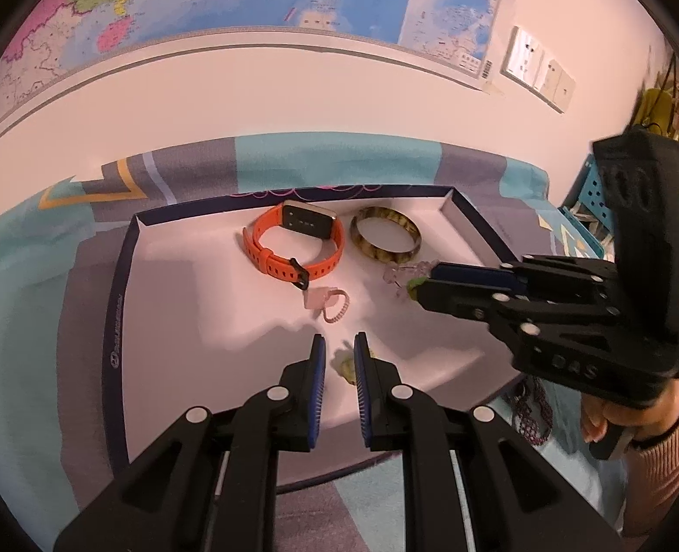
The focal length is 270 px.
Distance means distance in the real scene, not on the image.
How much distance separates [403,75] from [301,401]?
1.031ft

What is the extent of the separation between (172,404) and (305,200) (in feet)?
0.57

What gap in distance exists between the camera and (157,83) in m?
0.15

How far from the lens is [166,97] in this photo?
0.16 meters

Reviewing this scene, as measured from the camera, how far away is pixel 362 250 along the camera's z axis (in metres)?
0.21

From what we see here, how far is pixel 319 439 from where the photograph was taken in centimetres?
11.9

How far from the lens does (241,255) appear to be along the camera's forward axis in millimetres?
184

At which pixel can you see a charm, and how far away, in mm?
(329, 303), 171 mm

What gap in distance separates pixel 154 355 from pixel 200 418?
0.09m

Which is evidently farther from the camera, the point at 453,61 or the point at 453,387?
the point at 453,61

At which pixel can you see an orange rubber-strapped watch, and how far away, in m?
(292, 249), 0.196 m

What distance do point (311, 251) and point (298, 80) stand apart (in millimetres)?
170

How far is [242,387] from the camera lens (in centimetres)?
12.9

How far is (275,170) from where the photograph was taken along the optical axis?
0.813 feet

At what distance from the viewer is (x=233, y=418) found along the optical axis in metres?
0.07

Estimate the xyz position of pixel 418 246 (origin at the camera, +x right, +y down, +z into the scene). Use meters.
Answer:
(0.064, -0.024, 0.211)

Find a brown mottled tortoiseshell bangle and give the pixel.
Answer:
(387, 236)

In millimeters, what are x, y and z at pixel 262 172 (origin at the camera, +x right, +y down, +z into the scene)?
(-77, -103, 244)

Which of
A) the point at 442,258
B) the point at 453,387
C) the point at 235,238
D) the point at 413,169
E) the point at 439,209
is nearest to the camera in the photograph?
the point at 453,387

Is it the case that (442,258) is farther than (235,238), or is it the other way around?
(442,258)

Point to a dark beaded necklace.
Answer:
[532,410]
